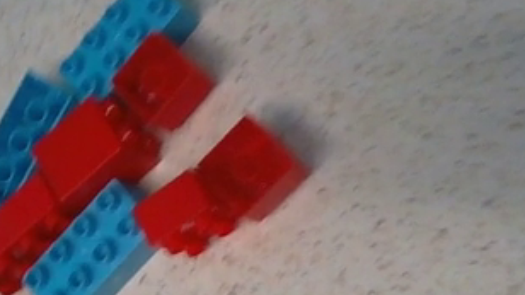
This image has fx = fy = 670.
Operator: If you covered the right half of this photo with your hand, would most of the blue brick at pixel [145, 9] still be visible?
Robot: yes
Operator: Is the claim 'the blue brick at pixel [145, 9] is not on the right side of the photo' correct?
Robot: yes
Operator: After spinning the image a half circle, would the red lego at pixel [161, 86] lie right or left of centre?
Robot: right
